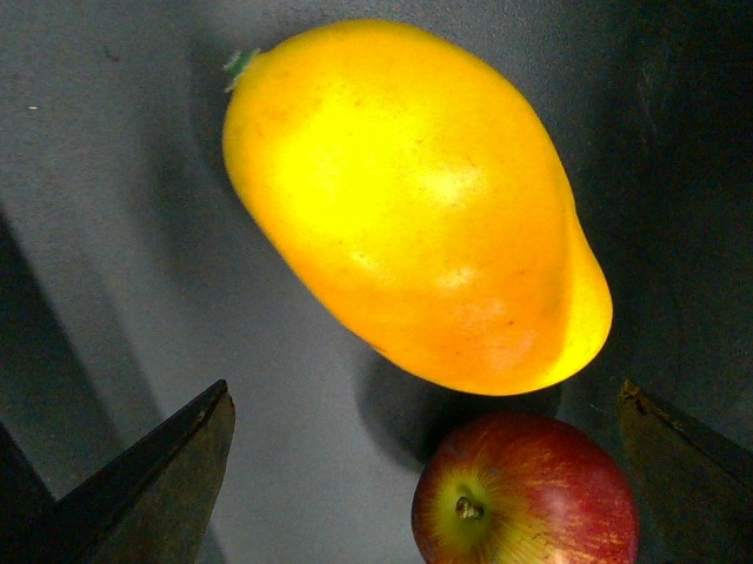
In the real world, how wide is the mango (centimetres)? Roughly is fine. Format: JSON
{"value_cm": 6}
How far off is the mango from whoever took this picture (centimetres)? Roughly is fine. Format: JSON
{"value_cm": 8}
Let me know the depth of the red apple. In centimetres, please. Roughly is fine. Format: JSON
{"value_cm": 13}
